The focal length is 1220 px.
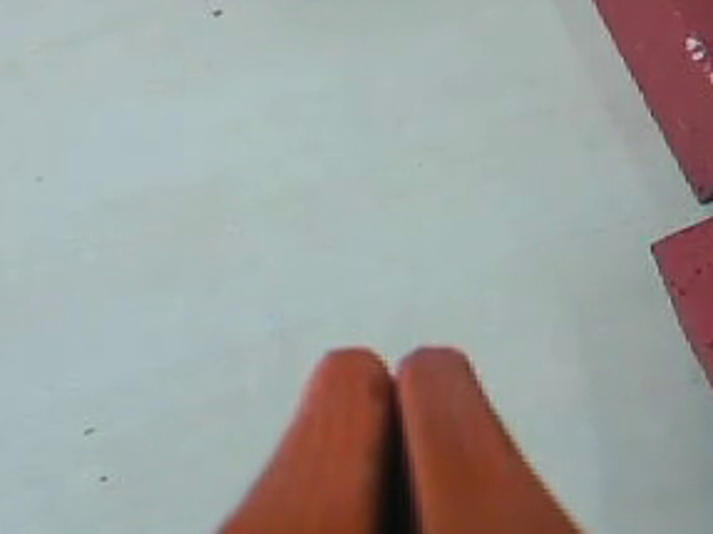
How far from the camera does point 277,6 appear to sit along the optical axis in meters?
0.407

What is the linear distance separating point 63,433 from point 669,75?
0.695ft

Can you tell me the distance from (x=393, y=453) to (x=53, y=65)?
1.066 feet

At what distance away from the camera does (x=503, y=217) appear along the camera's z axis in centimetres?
39.0

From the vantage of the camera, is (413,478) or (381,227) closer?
(413,478)

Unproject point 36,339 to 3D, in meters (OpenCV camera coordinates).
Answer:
(-0.095, 0.021, 0.372)

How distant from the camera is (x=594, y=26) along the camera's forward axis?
0.411 m

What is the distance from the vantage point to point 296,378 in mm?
372

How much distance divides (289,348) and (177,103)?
0.089 meters

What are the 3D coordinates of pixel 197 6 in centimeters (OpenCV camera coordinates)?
(-5.4, -8.8, 40.5)

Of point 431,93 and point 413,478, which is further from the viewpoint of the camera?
point 431,93

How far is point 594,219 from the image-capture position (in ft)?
1.284

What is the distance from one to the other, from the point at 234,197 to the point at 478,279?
8.1cm

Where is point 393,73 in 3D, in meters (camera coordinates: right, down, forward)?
(0.012, -0.064, 0.402)

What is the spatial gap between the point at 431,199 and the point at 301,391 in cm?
7.3

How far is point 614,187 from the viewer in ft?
1.296

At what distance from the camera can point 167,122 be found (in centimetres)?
39.3

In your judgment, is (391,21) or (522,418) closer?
(522,418)

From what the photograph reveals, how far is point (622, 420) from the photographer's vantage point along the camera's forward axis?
1.226 feet

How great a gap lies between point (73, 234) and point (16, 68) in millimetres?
61

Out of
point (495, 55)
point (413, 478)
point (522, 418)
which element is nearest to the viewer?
point (413, 478)

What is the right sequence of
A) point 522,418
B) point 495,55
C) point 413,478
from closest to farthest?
point 413,478
point 522,418
point 495,55

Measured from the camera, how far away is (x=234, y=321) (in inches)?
14.81
